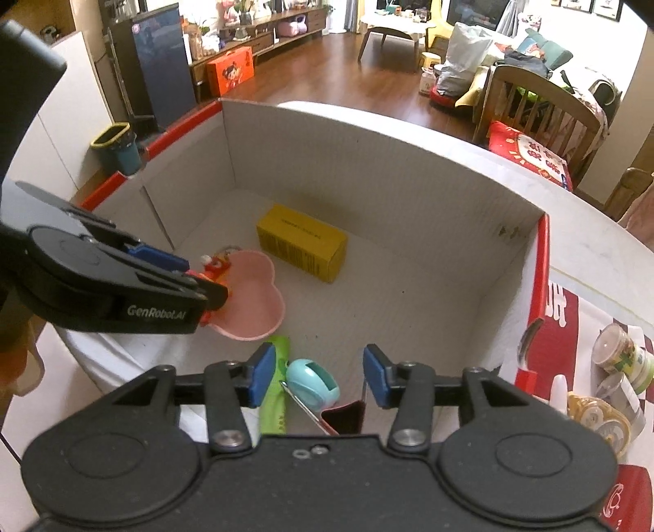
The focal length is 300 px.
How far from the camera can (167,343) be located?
0.221 meters

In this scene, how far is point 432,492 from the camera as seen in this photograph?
1.62 inches

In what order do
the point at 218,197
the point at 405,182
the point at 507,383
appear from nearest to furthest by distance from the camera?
the point at 507,383, the point at 405,182, the point at 218,197

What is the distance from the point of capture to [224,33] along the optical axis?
6.488 feet

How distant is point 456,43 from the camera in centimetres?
151.7

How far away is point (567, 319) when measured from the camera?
23.3 centimetres

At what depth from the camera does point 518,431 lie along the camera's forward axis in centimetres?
5.2

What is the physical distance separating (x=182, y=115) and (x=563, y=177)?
2.311m

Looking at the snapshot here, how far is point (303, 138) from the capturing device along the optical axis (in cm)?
22.7

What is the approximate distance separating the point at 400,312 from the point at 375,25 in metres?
3.164

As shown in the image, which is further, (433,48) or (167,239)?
(433,48)

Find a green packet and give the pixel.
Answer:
[276,385]

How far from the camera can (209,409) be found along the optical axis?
68 millimetres

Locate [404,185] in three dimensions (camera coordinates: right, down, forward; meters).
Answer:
(0.063, -0.070, 0.213)

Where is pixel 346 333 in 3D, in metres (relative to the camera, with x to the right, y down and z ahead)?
(0.020, 0.040, 0.229)

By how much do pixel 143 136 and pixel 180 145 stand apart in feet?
6.596

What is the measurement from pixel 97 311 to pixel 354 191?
20.7cm

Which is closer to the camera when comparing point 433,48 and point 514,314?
point 514,314
